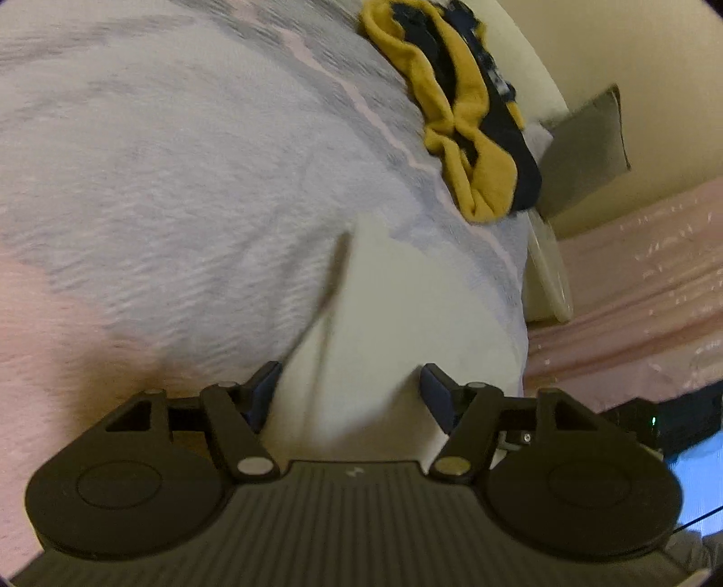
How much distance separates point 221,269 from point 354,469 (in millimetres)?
106

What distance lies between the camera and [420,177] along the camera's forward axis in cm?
30.7

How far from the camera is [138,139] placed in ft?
0.381

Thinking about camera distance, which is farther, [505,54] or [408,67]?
[505,54]

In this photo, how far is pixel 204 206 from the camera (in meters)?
0.136

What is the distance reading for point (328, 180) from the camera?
7.97 inches

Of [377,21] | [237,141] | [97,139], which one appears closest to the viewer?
[97,139]

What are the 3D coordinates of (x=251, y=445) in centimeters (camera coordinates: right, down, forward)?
(-2.4, 3.2, 6.8)

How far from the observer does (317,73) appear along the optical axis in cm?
23.5

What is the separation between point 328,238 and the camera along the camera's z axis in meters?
0.186

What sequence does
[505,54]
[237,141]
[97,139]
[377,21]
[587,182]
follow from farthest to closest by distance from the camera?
[587,182] → [505,54] → [377,21] → [237,141] → [97,139]

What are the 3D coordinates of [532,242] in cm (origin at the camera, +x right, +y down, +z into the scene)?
(43.4, -15.1, 74.6)

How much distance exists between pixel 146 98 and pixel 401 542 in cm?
19.9

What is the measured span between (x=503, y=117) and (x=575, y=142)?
1.630 feet

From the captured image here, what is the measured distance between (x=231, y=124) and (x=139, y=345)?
0.126m

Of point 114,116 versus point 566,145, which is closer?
point 114,116

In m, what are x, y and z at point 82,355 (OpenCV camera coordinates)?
(-0.098, 0.019, 0.088)

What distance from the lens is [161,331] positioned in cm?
11.2

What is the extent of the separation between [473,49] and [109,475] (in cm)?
61.2

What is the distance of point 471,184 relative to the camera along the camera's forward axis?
0.361 m

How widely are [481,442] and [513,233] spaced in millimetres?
430

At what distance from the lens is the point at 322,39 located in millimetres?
259

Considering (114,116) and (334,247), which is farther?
(334,247)
